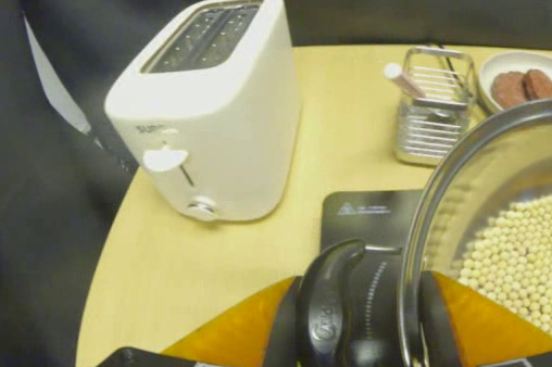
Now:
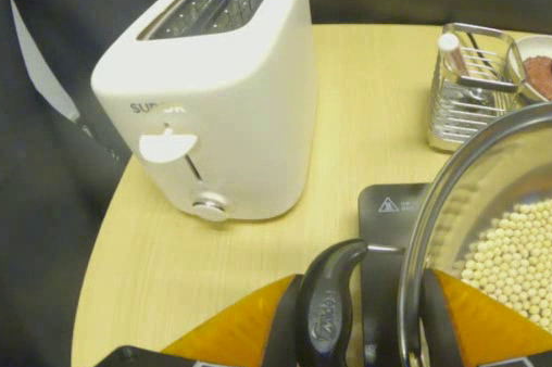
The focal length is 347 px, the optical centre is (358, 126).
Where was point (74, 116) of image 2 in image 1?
[85, 129]
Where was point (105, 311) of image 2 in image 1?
[110, 310]
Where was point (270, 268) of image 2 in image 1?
[255, 265]
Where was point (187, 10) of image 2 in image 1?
[182, 43]
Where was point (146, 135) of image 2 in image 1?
[148, 150]
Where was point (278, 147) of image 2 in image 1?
[257, 159]
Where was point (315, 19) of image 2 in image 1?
[297, 43]
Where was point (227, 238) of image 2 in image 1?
[218, 237]
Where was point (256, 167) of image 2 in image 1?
[239, 176]
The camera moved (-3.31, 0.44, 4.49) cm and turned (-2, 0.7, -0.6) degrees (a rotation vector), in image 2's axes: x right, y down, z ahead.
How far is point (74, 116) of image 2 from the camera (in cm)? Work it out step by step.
Match in image 1: (85, 129)
Lens distortion: too large to triangulate
Estimated depth ≈ 58.4 cm
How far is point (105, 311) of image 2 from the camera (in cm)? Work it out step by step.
Match in image 1: (110, 310)
Lens distortion: too large to triangulate
Estimated depth ≈ 21.5 cm
